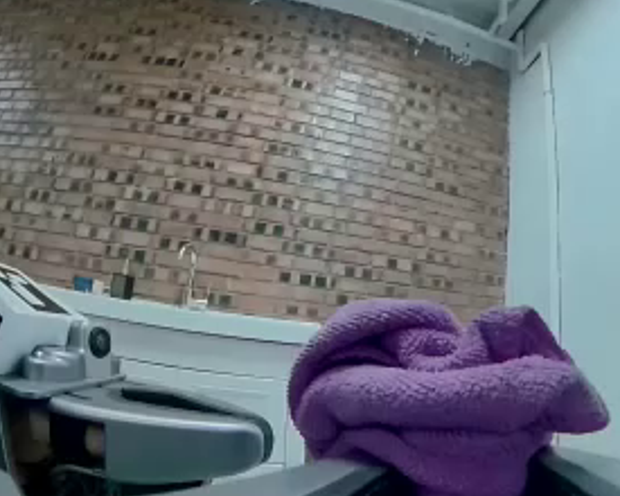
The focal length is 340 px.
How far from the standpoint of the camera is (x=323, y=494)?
67 millimetres

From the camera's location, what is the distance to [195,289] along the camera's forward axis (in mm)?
1438

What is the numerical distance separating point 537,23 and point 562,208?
4.217 ft

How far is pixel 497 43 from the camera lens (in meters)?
1.817

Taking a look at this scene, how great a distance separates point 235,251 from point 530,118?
1541 millimetres

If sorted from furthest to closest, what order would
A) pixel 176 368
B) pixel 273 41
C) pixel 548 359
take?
pixel 273 41 > pixel 176 368 > pixel 548 359

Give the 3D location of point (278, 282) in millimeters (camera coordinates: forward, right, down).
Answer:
(1442, -128, 138)

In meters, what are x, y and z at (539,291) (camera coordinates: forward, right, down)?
(1.147, 0.909, 0.174)

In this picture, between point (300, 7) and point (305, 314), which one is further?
point (300, 7)

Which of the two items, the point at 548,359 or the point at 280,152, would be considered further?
the point at 280,152

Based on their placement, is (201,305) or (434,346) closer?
(434,346)

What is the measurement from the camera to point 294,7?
70.81 inches

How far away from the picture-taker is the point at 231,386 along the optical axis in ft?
2.977

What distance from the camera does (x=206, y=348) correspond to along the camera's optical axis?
3.063 ft

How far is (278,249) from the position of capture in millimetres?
1475

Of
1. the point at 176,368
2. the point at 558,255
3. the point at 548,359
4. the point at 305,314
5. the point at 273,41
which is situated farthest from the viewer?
the point at 273,41

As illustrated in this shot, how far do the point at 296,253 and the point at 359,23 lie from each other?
133.8 cm

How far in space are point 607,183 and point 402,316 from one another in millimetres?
1211

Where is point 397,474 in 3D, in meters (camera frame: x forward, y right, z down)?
(0.079, 0.019, 0.061)

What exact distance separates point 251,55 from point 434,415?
1.943m

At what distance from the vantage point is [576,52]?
3.579ft

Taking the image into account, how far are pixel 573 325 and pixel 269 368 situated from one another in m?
0.987

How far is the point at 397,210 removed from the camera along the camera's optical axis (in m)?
1.516
